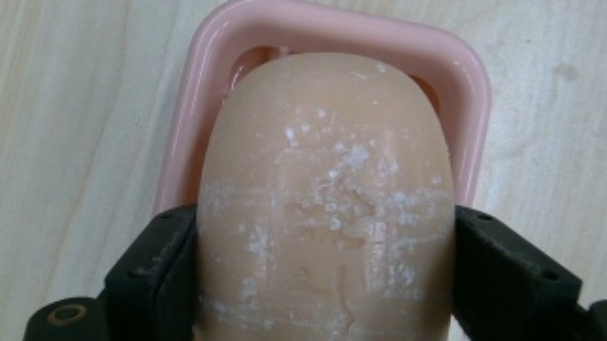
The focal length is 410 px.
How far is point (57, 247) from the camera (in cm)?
14.8
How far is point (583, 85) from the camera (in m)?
0.141
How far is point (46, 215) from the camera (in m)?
0.148
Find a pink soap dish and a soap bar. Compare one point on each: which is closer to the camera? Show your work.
Pink soap dish: pixel (261, 27), depth ≈ 11.5 cm
Soap bar: pixel (325, 219), depth ≈ 7.4 cm
Compare the depths: 7.4 < 11.5
Closer: soap bar
